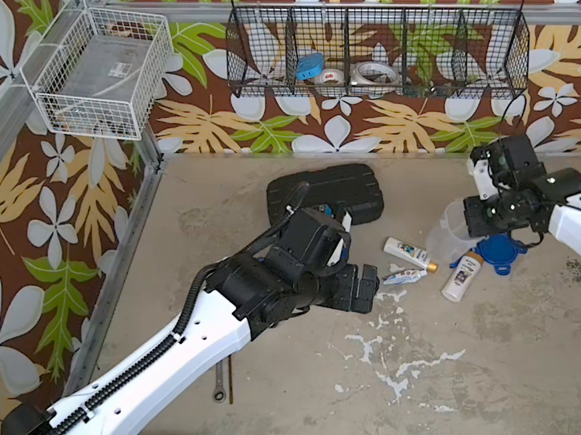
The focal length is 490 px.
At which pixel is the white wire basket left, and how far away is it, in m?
(101, 72), 0.871 m
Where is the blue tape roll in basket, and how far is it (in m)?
(310, 66), 0.975 m
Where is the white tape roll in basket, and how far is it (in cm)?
(371, 70), 100.3 cm
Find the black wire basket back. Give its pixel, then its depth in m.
(439, 44), 0.990 m
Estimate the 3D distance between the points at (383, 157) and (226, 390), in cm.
65.9
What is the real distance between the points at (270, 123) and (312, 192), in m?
0.241
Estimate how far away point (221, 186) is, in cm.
117.3
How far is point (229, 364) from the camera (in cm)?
89.3
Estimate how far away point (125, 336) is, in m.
0.938
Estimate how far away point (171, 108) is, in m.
1.159
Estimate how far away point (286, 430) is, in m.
0.829
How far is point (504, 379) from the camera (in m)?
0.889
